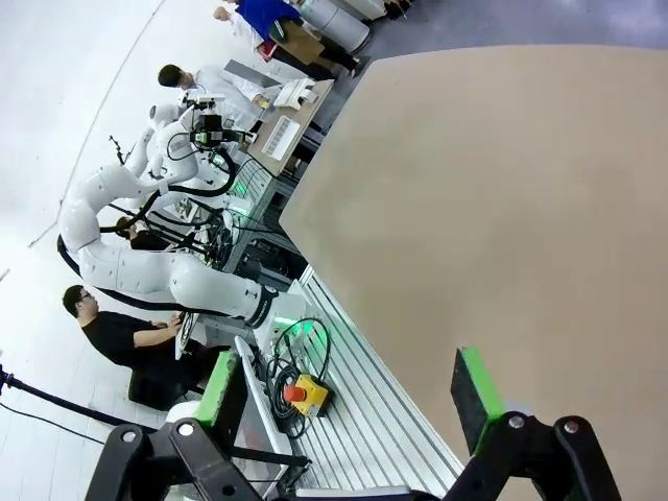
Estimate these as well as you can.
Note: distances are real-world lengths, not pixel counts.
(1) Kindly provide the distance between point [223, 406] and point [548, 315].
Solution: 37.9 cm
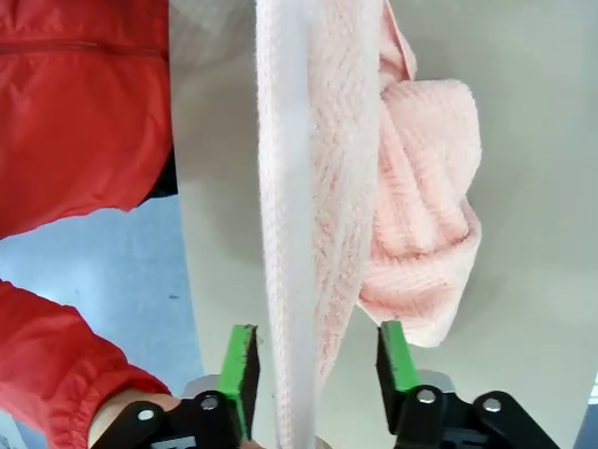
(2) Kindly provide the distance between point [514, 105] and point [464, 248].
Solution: 18.3 cm
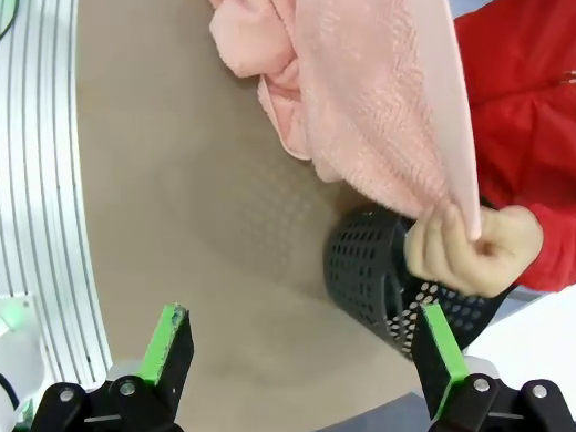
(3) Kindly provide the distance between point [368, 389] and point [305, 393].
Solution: 13.3 cm
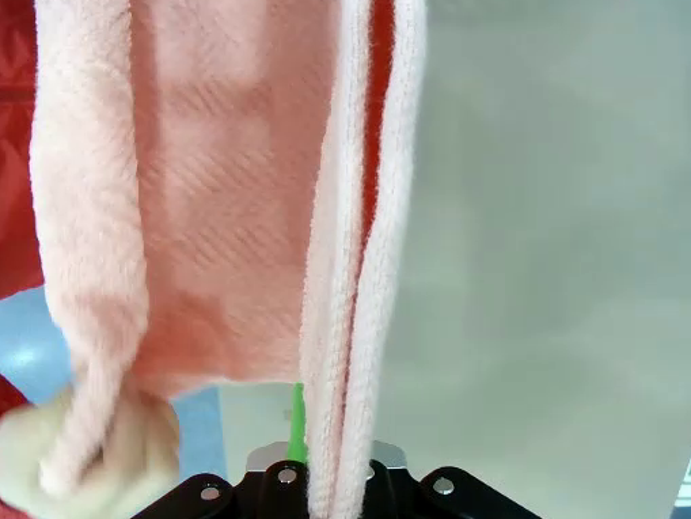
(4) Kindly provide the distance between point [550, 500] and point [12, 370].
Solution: 253.9 cm
